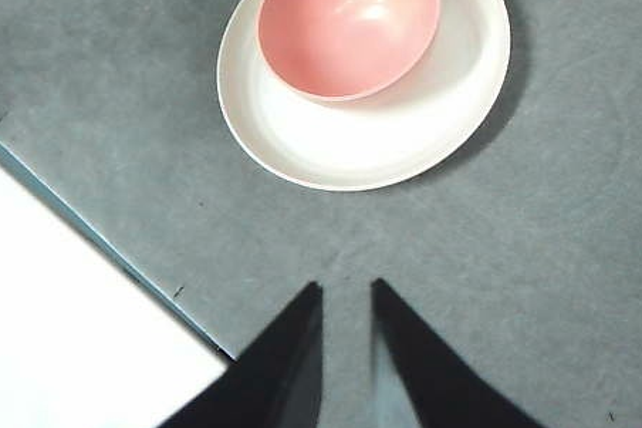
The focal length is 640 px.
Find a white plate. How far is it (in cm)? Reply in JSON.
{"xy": [371, 142], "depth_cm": 42.4}
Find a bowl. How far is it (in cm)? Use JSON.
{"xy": [350, 12], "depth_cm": 45.7}
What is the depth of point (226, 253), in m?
0.429
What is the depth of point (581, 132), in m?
0.396
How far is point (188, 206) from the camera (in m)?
0.449
